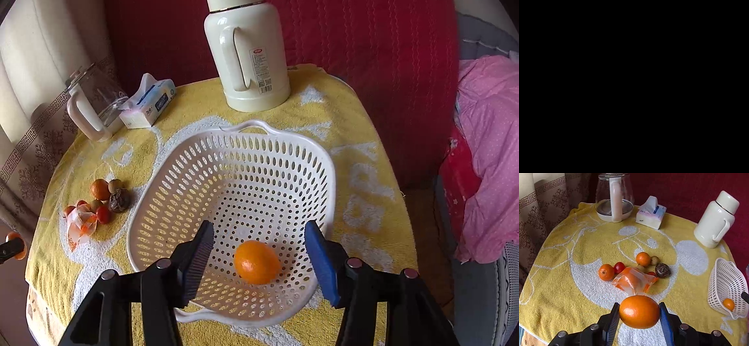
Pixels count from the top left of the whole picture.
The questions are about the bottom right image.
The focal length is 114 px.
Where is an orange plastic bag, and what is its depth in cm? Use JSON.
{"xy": [634, 281], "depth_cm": 22.7}
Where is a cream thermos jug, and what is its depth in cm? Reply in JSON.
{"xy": [715, 221], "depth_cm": 30.6}
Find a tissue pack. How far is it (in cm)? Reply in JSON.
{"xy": [651, 213], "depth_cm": 36.1}
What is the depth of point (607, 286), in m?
0.263
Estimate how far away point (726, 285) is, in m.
0.314
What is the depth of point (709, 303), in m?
0.255
